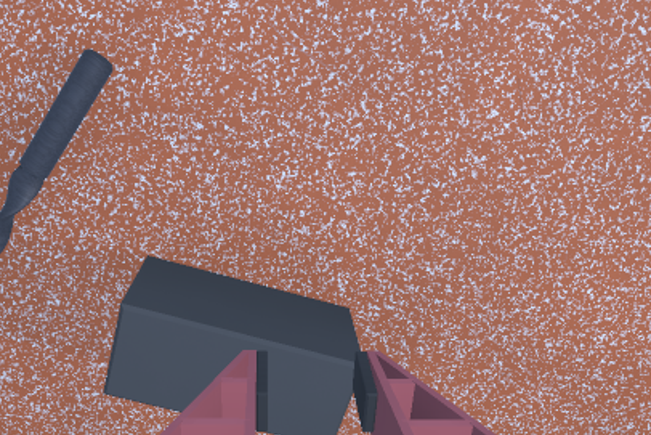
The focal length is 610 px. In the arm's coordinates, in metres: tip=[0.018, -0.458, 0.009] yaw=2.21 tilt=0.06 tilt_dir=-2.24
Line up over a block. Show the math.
Block: pixel (222, 320)
Where the gripper would land: (296, 240)
Error right in the picture ≈ -0.026 m
Error up in the picture ≈ -0.015 m
Picture right, in the arm's axes = (cos(yaw), sin(yaw)) = (cos(2.21), sin(2.21)) = (-0.597, 0.803)
Picture up, in the arm's axes = (-sin(yaw), cos(yaw)) = (-0.803, -0.597)
Move = error right * picture right + error up * picture up = -0.026 * (-0.597, 0.803) + (-0.015) * (-0.803, -0.597) = (0.028, -0.012) m
New position = tip + move = (0.018, -0.458) + (0.028, -0.012) = (0.046, -0.470) m
Length of the move = sqrt(0.028^2 + (-0.012)^2) = 0.030 m
Lined up to begin with (within 0.02 m)? 0.030 >= 0.02, so no
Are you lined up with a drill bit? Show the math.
Drill bit: pixel (37, 162)
Where the gripper would land: (296, 240)
Error right in the picture ≈ -0.088 m
Error up in the picture ≈ 0.029 m
Picture right, in the arm's axes = (cos(yaw), sin(yaw)) = (cos(2.21), sin(2.21)) = (-0.597, 0.803)
Picture up, in the arm's axes = (-sin(yaw), cos(yaw)) = (-0.803, -0.597)
Move = error right * picture right + error up * picture up = -0.088 * (-0.597, 0.803) + 0.029 * (-0.803, -0.597) = (0.029, -0.088) m
New position = tip + move = (0.018, -0.458) + (0.029, -0.088) = (0.047, -0.546) m
Length of the move = sqrt(0.029^2 + (-0.088)^2) = 0.093 m
Lined up (within 0.02 m)? 0.093 >= 0.02, so no
